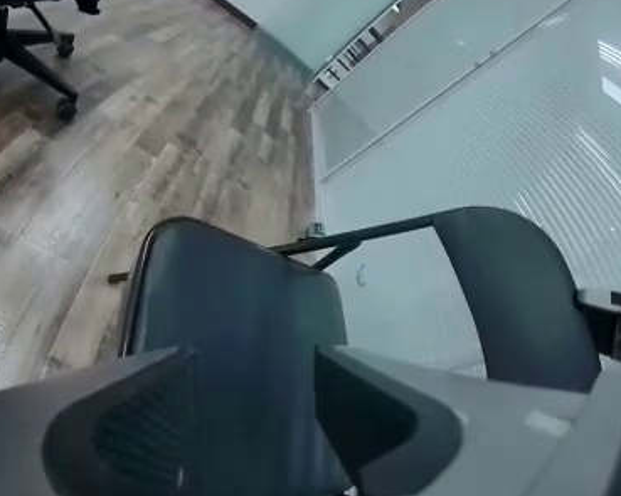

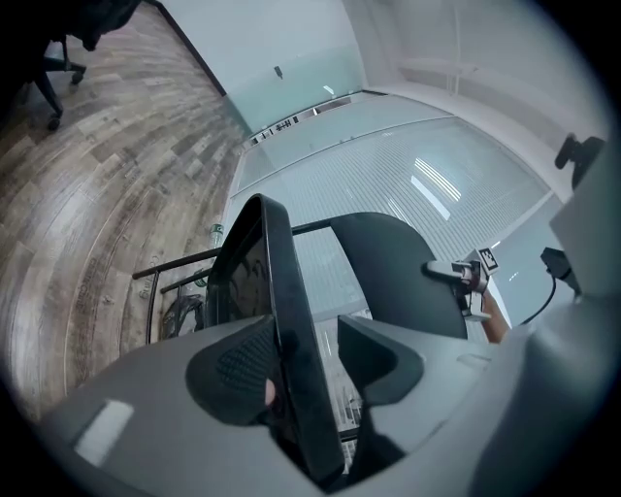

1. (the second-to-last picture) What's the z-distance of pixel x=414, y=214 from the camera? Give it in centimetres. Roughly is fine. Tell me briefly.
Roughly 96 centimetres.
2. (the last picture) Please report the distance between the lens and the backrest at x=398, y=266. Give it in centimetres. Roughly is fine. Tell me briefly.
I'd estimate 28 centimetres.
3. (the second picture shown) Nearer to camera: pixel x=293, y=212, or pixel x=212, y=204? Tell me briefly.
Pixel x=293, y=212 is the nearer one.
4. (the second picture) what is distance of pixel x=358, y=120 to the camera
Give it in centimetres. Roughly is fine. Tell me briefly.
It's roughly 105 centimetres from the lens.
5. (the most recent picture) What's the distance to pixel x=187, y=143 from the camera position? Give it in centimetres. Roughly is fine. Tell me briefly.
That's 80 centimetres.
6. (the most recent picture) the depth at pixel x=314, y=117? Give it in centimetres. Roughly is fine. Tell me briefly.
Around 144 centimetres.
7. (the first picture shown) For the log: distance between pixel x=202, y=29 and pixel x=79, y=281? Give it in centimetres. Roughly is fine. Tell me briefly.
About 195 centimetres apart.
